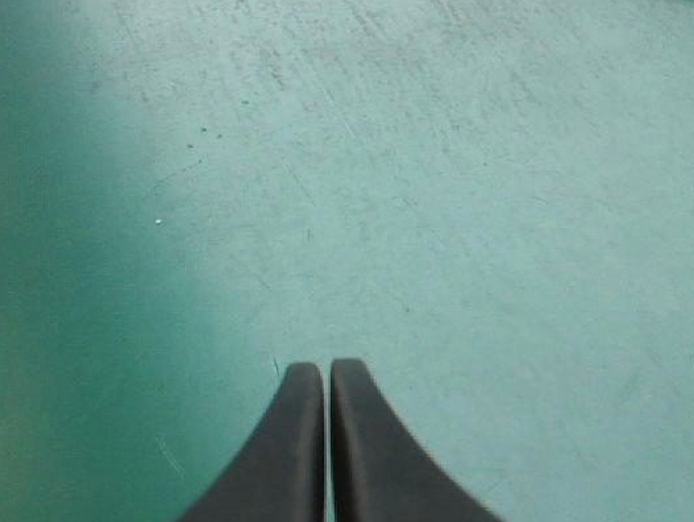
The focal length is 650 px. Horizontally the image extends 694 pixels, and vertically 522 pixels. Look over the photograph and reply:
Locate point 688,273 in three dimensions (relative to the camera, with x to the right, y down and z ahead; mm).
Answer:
(153, 5, 303)

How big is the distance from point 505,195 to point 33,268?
234mm

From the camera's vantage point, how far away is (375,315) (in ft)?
0.969

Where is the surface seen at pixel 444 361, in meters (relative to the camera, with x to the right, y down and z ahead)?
(0.042, 0.043, 0.283)

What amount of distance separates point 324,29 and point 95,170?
165mm

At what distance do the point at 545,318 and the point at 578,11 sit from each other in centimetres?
21.7

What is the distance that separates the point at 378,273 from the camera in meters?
0.307

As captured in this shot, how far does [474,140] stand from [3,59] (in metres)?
0.290

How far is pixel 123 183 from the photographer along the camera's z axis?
339 millimetres

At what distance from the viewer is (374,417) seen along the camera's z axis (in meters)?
0.095

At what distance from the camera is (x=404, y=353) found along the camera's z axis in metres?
0.285

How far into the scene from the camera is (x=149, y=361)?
0.285 m

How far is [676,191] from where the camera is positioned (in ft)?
1.075

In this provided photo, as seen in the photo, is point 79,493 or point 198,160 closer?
point 79,493

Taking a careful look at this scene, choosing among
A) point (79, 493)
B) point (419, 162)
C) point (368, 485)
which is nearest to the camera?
point (368, 485)

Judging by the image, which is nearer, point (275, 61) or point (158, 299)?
point (158, 299)

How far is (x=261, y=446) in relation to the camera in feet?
0.286

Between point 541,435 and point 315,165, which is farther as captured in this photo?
point 315,165

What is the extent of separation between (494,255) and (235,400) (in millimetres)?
136

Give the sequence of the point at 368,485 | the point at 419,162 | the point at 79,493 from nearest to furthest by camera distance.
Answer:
1. the point at 368,485
2. the point at 79,493
3. the point at 419,162

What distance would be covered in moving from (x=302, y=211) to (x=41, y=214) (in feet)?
0.441

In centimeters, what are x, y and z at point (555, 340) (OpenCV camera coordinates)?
(8.9, 3.4, 28.7)

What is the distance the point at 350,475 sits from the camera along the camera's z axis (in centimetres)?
8.2
